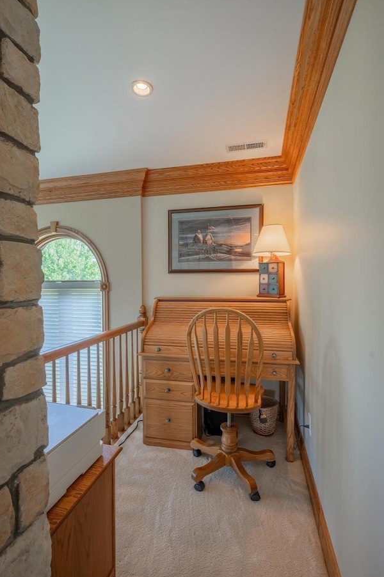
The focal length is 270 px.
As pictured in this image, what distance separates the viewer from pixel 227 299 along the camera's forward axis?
240cm

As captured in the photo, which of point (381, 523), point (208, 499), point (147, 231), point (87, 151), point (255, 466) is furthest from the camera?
point (147, 231)

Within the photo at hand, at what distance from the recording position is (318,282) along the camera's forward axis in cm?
150

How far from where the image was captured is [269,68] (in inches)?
57.9

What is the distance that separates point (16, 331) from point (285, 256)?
8.24 ft

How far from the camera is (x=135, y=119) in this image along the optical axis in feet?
6.38

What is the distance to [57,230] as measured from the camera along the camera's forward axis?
312cm

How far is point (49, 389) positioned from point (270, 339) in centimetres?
284

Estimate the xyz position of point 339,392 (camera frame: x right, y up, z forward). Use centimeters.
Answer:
(61, -43, 110)

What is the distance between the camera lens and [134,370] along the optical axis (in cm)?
276

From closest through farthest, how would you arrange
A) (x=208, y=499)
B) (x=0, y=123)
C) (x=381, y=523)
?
(x=0, y=123) < (x=381, y=523) < (x=208, y=499)

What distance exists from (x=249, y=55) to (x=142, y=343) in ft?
6.33

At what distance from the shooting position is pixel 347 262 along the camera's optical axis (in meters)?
0.99

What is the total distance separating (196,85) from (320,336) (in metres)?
1.59

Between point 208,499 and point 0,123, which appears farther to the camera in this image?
point 208,499

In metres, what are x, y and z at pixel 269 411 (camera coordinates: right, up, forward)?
(0.64, -1.01, 2.22)

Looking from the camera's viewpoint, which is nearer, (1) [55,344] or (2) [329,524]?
(2) [329,524]

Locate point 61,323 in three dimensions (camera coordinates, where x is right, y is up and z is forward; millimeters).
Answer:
(-1574, -423, 3291)

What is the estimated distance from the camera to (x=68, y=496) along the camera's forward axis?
82 cm

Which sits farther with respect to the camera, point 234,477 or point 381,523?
point 234,477

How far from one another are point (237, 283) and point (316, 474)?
164cm

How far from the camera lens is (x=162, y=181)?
2837 mm

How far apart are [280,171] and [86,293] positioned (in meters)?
2.47
